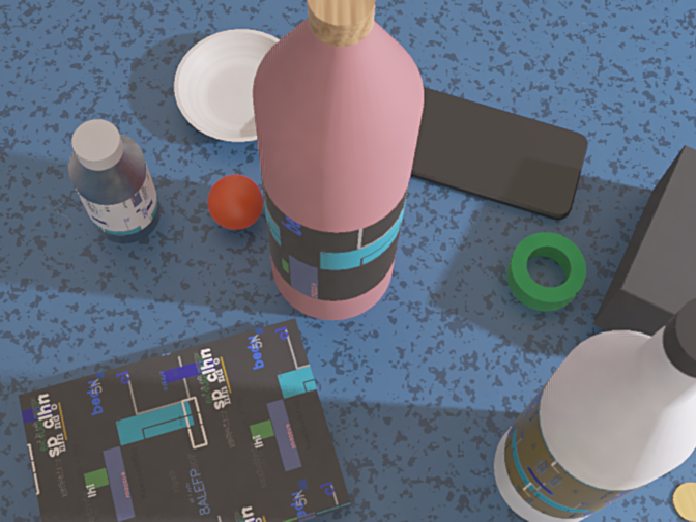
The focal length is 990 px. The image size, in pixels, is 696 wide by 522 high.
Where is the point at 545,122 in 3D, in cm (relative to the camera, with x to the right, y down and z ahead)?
(15.3, -10.7, 76.4)

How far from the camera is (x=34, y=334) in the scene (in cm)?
69.6

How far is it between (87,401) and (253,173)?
0.684ft

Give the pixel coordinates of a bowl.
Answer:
[222, 83]

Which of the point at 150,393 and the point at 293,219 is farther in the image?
the point at 150,393

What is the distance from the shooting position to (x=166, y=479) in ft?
2.105

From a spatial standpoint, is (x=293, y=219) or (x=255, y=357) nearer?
(x=293, y=219)

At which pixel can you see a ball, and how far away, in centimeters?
[235,202], 69.7 centimeters

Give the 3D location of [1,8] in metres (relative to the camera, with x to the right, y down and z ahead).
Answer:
(-0.278, -0.202, 0.798)

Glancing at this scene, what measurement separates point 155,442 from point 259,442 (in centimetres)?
6.8

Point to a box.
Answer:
(689, 242)

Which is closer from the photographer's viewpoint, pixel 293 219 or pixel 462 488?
pixel 293 219

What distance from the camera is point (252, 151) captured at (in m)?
0.755

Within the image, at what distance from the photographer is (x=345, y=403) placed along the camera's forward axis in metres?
0.683

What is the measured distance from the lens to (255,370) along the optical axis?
67.1 centimetres

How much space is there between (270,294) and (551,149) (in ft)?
0.790

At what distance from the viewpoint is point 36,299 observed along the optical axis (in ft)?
2.314

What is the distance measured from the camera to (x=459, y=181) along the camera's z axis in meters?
0.741

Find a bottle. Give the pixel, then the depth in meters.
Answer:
[113, 182], 0.647 meters

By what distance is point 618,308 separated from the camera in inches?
26.28

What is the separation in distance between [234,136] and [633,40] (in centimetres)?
33.4
